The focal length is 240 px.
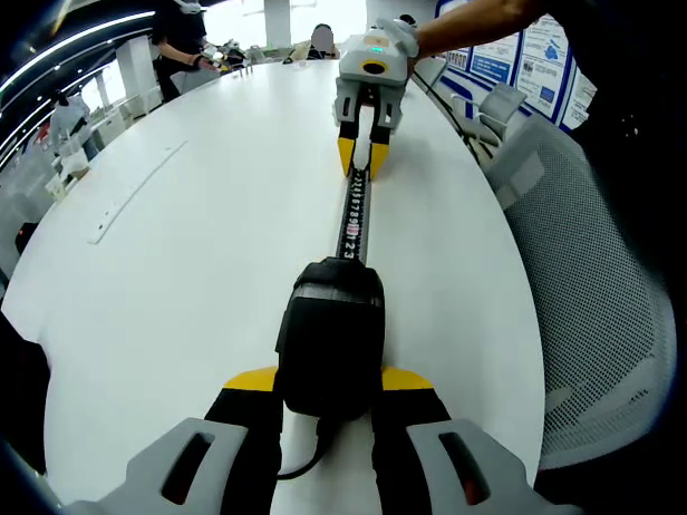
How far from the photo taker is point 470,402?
142 millimetres

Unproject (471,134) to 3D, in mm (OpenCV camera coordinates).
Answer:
(998, -951, 1453)

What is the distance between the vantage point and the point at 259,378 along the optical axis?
92mm

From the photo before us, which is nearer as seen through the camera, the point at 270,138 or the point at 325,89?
the point at 270,138

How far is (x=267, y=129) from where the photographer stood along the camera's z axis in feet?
1.28

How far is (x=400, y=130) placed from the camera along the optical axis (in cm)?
40.6

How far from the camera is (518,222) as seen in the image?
0.32m

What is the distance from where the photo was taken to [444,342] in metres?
0.17

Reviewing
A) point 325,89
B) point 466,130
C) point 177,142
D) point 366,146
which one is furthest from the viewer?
point 466,130

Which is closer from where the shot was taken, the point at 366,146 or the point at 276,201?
the point at 276,201

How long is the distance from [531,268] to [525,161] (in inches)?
6.80

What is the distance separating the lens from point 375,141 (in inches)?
10.32

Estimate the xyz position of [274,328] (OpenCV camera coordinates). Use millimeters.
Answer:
(-53, 55, 173)

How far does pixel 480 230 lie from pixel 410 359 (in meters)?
0.18

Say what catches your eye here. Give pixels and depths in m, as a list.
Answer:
- tape measure case (332, 334): 0.085 m

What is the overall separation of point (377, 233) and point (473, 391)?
175 millimetres

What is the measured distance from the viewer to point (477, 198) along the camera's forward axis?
28.9cm

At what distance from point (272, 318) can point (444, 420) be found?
0.15 metres
